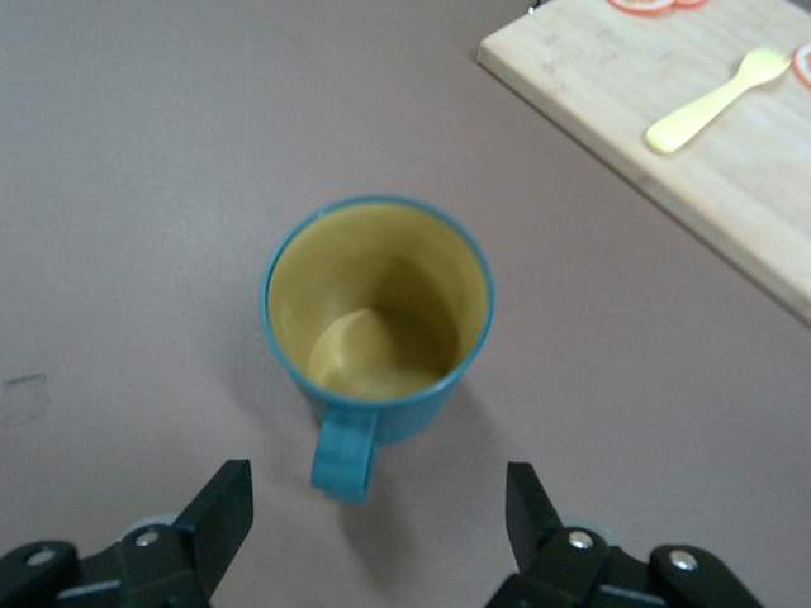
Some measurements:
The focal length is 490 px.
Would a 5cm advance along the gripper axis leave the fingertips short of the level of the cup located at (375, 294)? yes
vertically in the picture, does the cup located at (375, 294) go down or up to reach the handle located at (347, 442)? down
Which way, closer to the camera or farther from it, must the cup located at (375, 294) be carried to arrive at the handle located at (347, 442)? closer
